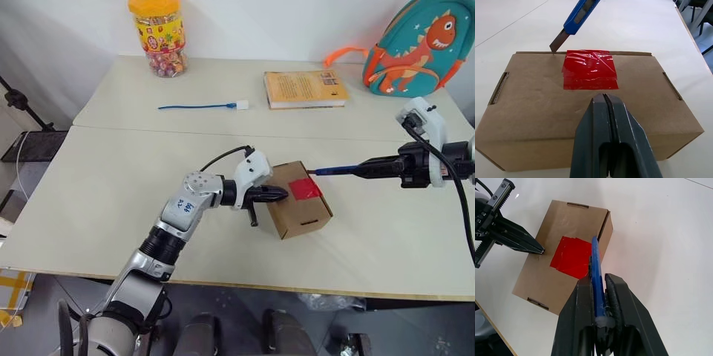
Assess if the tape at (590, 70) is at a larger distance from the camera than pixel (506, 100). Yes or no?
Yes.
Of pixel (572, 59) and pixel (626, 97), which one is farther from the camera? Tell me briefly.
Looks like pixel (572, 59).
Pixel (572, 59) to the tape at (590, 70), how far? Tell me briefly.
Around 0.023 m.
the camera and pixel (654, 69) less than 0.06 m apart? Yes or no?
No.
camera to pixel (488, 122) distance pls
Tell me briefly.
Roughly 0.091 m from the viewpoint.
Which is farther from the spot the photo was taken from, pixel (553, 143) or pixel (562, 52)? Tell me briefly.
It's pixel (562, 52).
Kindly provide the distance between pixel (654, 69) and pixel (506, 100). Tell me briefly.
Best guess: 0.133 m.
